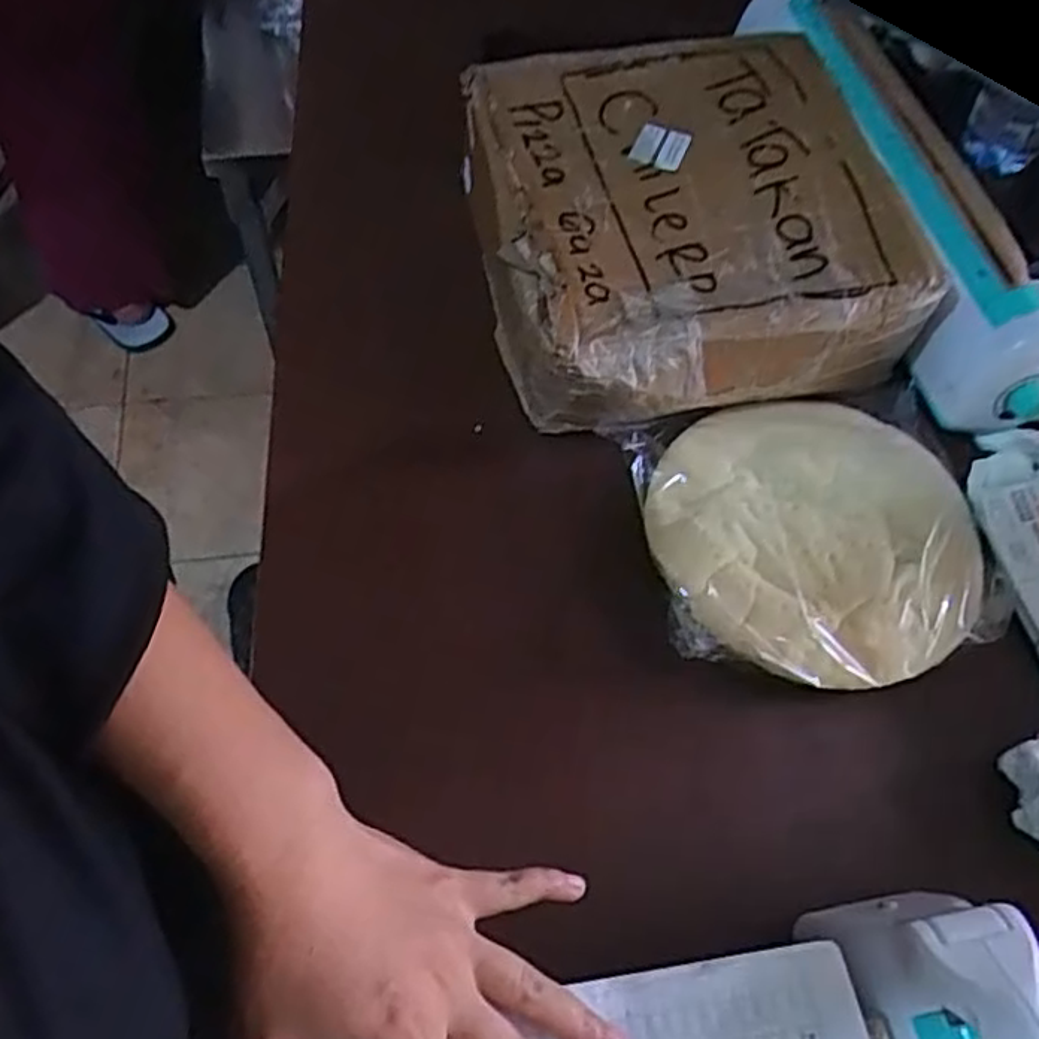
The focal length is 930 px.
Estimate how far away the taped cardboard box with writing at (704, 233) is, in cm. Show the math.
Edges: (480, 245), (932, 245)
True size ≈ 29.5 cm
Size in the image = 932 − 480 = 452 px
Distance = focal length × true size ÷ size in the image = 930 × 29.5 ÷ 452 = 60.7 cm
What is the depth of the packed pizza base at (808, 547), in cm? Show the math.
Edges: (646, 545), (981, 545)
True size ≈ 19.4 cm
Size in the image = 981 − 646 = 335 px
Distance = focal length × true size ÷ size in the image = 930 × 19.4 ÷ 335 = 53.9 cm
